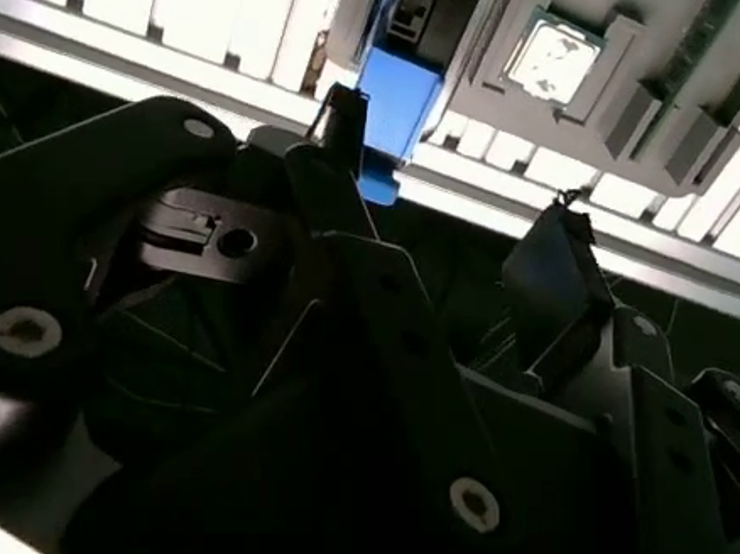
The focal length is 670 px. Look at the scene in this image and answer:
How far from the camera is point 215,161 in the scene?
4.01 inches

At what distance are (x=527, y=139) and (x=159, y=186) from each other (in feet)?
0.896

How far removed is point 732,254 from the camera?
37.3 centimetres

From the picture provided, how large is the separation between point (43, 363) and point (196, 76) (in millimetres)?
298

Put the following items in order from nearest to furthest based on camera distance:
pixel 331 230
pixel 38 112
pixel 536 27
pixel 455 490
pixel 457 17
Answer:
pixel 455 490
pixel 331 230
pixel 457 17
pixel 536 27
pixel 38 112

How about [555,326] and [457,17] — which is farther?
[457,17]

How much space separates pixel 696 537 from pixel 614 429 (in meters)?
0.018

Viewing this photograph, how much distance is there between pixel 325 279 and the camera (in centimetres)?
9.2

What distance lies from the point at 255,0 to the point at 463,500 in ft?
0.969

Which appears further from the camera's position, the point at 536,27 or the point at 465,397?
the point at 536,27

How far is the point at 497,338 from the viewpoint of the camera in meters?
1.472

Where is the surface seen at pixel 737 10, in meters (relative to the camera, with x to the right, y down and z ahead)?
(0.154, -0.111, 0.266)

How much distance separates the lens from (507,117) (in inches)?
12.89

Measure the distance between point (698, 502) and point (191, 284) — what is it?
0.077 metres

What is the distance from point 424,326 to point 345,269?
1.3 cm

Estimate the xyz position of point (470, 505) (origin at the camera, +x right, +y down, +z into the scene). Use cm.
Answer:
(1.0, 2.2, 6.6)

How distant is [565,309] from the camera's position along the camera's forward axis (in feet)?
0.411

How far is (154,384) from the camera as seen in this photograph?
145.1 cm

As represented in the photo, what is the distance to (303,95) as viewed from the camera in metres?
0.337

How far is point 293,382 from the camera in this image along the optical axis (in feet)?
0.267

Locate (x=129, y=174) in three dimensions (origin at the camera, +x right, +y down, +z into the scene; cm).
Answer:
(-3.2, -1.4, 8.9)

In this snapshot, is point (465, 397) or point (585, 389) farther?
point (585, 389)

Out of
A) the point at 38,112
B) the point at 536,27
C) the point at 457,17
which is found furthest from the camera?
the point at 38,112
